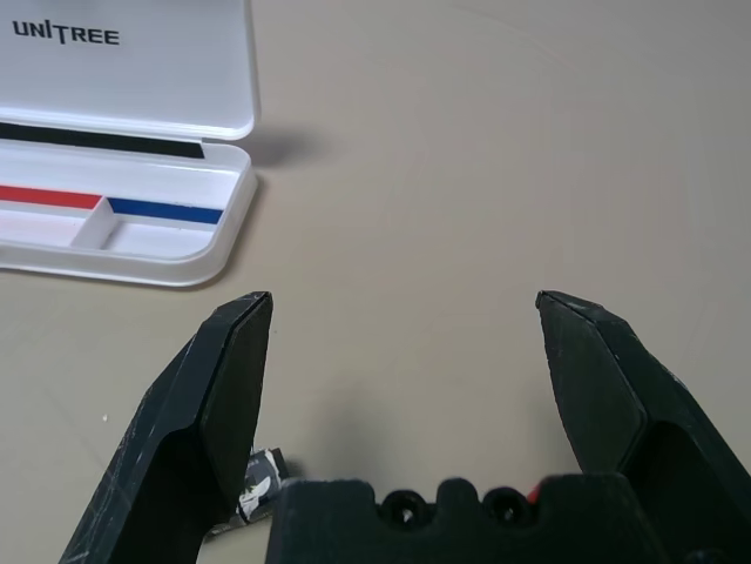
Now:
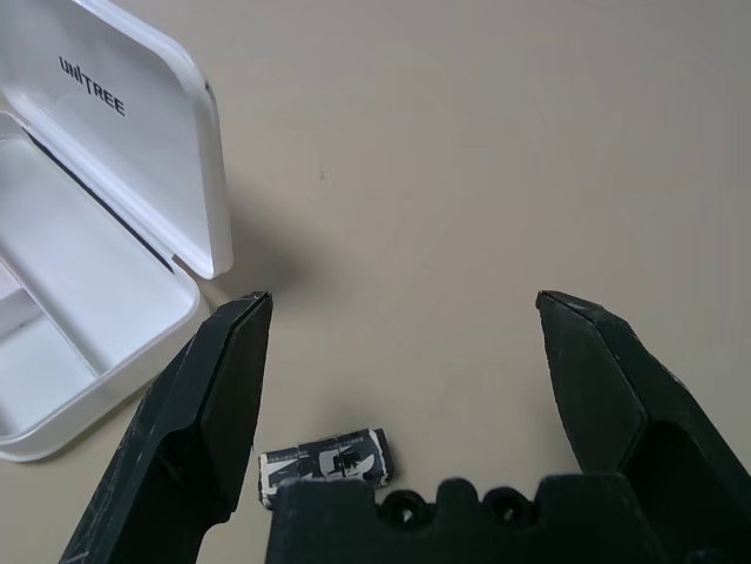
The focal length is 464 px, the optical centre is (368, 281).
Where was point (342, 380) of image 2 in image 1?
hidden
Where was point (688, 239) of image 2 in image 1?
[585, 229]
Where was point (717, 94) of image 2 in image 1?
[603, 94]
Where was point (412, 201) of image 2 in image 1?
[322, 214]
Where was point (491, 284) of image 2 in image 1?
[402, 290]
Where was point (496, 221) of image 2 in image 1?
[406, 227]
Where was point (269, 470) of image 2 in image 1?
hidden
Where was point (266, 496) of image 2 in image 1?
hidden
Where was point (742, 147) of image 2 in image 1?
[627, 141]
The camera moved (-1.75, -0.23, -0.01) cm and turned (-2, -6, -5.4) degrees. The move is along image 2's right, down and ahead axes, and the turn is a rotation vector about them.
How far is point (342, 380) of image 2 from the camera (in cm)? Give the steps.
Same point in image 1: hidden, so can't triangulate
Depth by eye ≈ 17.7 cm
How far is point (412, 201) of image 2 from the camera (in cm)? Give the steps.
Same point in image 1: (322, 214)
Lens distortion: small
Without the rotation = (322, 214) rotated by (2, 6, 5.4) degrees = (378, 196)
Disparity in x = 378 - 412 = -34 px
Pixels from centre = 378 - 368 = 10 px
Depth = (focal length · move right - pixels from centre · move ahead) / disparity = (464 · (-1.75) - 10 · (-0.01)) / (-34) = (-812 - (-0.1)) / (-34) = -811.9 / (-34) = 23.9 cm
